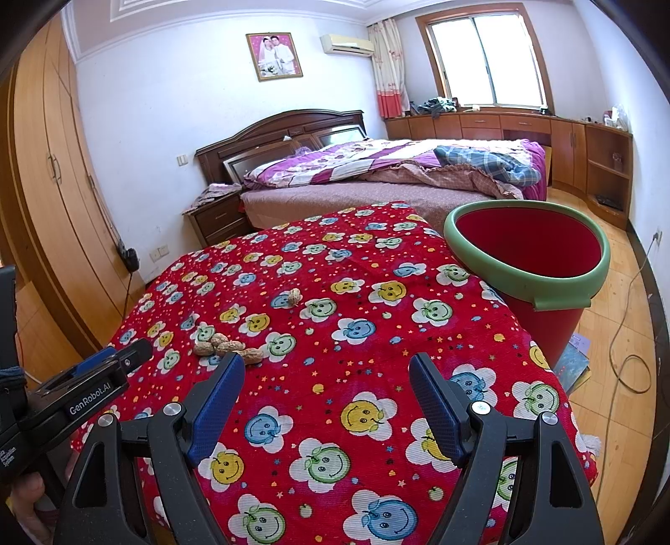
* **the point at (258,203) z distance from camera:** 173 centimeters.
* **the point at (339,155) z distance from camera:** 208 centimeters.
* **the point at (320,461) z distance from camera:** 14 centimeters.
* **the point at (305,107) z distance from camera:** 235 centimeters.
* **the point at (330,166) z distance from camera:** 171 centimeters.
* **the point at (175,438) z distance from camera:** 6 centimeters.
